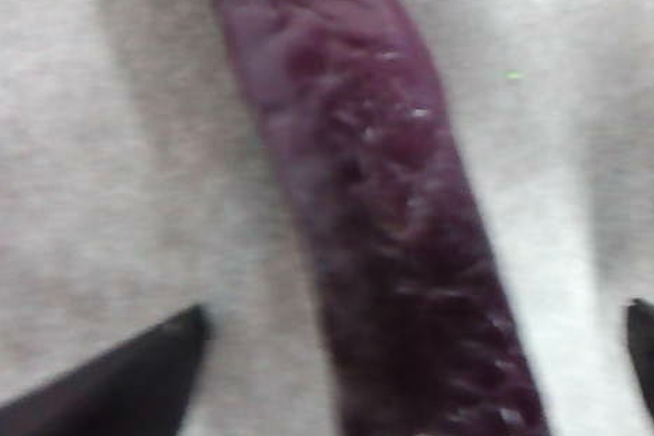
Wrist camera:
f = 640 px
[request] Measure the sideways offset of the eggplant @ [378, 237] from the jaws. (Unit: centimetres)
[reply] left: 0.6 centimetres
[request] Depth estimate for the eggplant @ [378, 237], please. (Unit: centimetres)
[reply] 10.9 centimetres
